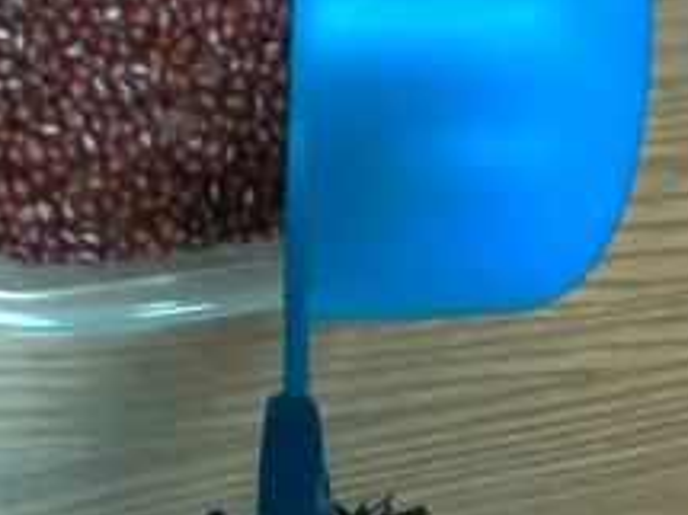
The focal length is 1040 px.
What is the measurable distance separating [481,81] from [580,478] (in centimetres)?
28.0

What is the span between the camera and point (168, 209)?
0.31 m

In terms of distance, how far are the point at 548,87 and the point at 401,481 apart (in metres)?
0.26

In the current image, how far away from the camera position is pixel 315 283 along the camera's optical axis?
137mm

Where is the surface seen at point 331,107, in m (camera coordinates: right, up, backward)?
(-0.002, 0.018, -0.123)

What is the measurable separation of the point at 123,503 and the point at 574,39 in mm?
260

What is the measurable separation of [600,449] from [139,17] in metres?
0.22

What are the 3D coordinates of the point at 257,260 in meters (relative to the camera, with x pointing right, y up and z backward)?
(-0.024, -0.001, -0.283)

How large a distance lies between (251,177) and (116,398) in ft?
0.29

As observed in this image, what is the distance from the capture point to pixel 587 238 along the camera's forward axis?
0.445 feet

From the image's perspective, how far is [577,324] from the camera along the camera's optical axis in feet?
1.22

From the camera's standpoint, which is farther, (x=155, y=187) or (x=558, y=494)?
(x=558, y=494)

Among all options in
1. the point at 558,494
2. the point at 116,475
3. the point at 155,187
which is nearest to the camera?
the point at 155,187

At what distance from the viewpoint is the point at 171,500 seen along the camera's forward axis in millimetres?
343

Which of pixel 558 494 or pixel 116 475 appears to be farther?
pixel 558 494

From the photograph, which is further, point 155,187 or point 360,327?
point 360,327

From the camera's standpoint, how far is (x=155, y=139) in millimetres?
306

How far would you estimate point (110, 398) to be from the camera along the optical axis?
336 millimetres

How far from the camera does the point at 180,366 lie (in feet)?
1.12

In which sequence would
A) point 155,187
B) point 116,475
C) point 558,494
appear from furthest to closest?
point 558,494 > point 116,475 > point 155,187

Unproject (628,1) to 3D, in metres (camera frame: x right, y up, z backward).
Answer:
(0.035, 0.031, -0.126)

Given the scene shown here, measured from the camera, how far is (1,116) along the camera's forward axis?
0.29 meters

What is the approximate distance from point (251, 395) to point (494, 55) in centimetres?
23.8
